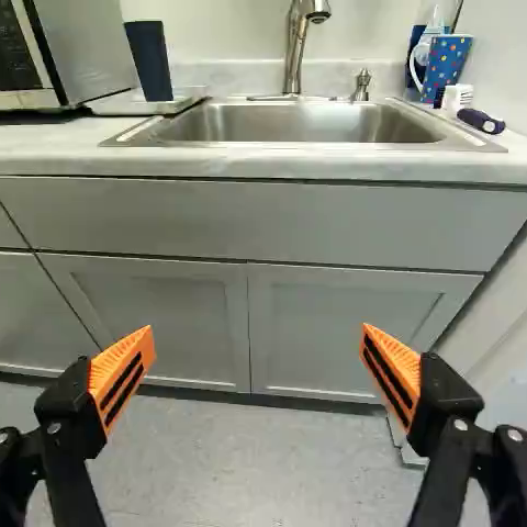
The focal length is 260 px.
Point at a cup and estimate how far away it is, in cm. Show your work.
Location: (149, 60)
Opposite edges: (134, 63), (167, 58)
Span in pixels = sqrt((167 - 134)**2 + (63 - 58)**2) = 33 px
True span ~ 8.0 cm
Distance = focal length * true span / span in pixels = 260 * 8.0 / 33 = 63.0 cm
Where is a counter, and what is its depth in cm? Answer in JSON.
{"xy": [279, 161], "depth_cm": 38.5}
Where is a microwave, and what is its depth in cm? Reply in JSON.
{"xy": [92, 49], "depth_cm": 60.3}
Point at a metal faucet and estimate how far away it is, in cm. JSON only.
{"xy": [298, 44], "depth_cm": 63.9}
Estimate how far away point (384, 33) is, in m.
0.728
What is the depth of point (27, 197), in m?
0.454
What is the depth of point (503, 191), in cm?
37.9
